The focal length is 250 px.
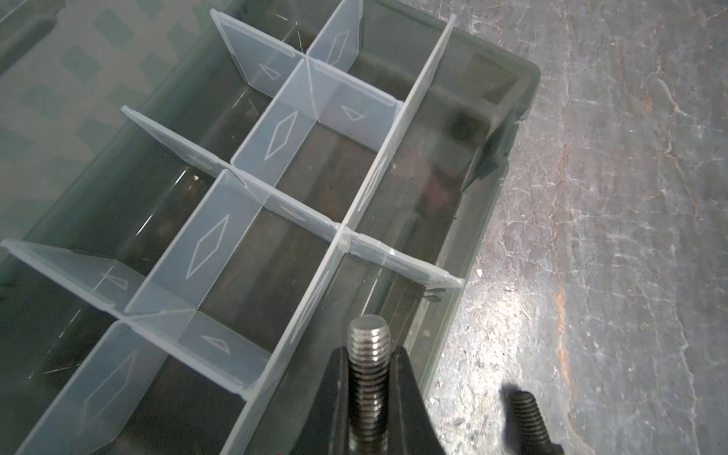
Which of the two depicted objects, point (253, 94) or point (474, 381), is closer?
point (474, 381)

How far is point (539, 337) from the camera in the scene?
166mm

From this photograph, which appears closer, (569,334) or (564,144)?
(569,334)

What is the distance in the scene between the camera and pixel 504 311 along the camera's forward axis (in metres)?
0.17

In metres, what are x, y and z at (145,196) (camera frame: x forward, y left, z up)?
(0.163, 0.144, 0.014)

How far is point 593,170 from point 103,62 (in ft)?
1.30

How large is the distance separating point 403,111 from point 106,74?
240 mm

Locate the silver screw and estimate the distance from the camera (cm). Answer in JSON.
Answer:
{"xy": [368, 355], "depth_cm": 7.5}

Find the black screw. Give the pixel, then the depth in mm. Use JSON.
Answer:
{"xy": [527, 414], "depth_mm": 143}

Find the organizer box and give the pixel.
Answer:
(491, 188)

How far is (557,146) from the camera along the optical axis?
205 mm

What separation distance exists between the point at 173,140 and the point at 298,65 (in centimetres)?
7.4

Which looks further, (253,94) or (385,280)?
(253,94)

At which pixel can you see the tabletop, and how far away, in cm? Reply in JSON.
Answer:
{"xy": [611, 198], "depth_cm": 19.5}

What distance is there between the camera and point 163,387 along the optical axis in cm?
14.6

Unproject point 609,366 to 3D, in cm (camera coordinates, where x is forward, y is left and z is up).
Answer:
(16.3, -15.5, -8.9)

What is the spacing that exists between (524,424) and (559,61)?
270mm

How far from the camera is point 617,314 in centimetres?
17.3

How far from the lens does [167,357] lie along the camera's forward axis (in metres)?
0.15

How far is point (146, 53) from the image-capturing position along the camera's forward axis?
0.21m

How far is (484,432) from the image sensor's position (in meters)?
0.15
